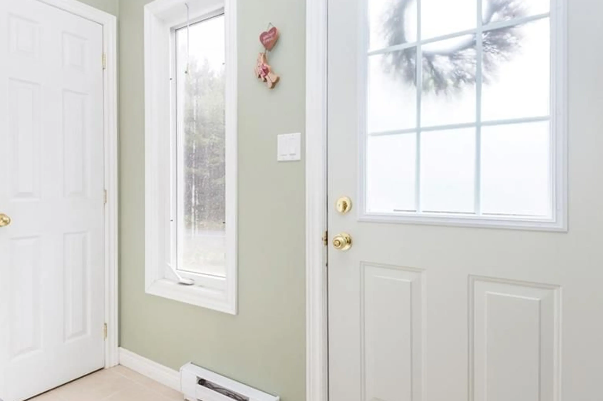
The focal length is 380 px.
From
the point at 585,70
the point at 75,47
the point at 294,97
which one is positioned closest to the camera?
the point at 585,70

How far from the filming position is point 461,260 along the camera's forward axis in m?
1.26

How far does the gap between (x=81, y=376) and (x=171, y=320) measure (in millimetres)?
636

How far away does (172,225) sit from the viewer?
213cm

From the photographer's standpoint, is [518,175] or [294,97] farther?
[294,97]

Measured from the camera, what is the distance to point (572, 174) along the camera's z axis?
1.11 metres

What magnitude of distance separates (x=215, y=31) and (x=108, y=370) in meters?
2.02

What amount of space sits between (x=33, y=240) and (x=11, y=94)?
0.73m

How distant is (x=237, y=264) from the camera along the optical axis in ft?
5.69

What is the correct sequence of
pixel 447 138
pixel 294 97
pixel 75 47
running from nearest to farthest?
pixel 447 138 < pixel 294 97 < pixel 75 47

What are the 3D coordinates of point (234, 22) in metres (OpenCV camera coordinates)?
(-0.31, -0.81, 1.69)

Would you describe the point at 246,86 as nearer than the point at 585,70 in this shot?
No

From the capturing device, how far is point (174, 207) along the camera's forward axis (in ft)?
7.00

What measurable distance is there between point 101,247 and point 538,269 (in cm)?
209

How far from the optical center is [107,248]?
2.15 metres

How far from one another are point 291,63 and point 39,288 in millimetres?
1686

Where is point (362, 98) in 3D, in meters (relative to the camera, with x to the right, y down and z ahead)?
(0.22, -0.38, 1.40)

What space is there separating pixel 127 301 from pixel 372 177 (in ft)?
5.48

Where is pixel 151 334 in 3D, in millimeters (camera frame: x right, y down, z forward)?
(-854, 760, 2083)

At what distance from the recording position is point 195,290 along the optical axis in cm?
191

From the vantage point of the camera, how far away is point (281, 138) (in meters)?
1.58

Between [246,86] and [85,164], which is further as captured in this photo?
[85,164]

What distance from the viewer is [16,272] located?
1757mm
